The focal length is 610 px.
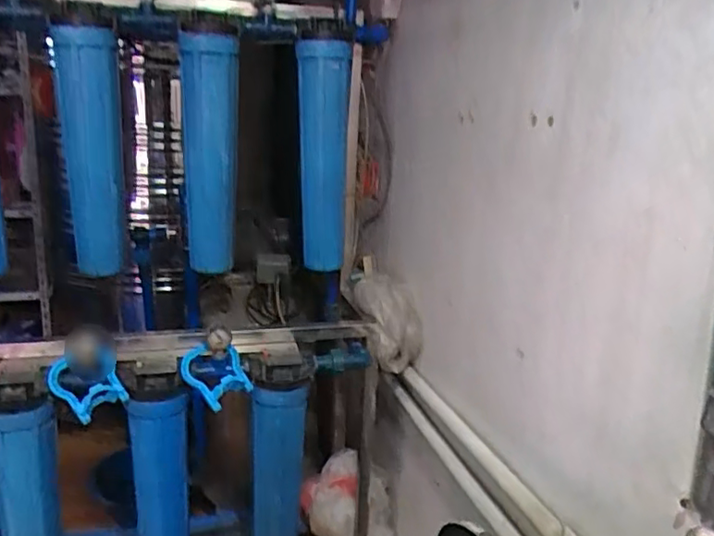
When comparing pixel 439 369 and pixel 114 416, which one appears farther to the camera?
pixel 114 416

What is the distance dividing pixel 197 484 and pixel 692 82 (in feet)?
5.632

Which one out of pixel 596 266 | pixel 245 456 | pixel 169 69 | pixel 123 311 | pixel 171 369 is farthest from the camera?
pixel 123 311

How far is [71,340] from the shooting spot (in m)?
1.200

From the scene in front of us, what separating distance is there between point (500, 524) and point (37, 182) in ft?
7.576

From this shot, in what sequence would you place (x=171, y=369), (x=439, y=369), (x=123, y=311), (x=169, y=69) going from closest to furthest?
(x=171, y=369) → (x=439, y=369) → (x=169, y=69) → (x=123, y=311)

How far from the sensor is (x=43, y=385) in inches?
45.45

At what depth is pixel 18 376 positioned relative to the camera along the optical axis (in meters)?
1.189

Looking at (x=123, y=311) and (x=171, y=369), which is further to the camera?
(x=123, y=311)

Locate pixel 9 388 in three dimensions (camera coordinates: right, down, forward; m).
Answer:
(-0.651, 0.226, 1.139)

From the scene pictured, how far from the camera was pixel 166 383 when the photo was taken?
3.971 feet

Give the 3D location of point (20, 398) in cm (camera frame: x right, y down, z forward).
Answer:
(-63.3, 24.6, 114.3)

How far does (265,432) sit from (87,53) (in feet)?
2.810

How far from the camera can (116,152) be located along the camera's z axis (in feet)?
4.396

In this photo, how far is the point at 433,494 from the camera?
1572mm

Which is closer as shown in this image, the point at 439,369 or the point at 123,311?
the point at 439,369

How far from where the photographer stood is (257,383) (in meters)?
1.263

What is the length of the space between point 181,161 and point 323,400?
889 millimetres

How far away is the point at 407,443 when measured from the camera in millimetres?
1589

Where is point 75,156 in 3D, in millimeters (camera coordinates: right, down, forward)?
(-589, -233, 1271)

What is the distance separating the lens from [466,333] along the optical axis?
128.2 centimetres

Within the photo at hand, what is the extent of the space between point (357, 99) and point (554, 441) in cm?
100.0

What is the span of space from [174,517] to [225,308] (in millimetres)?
658
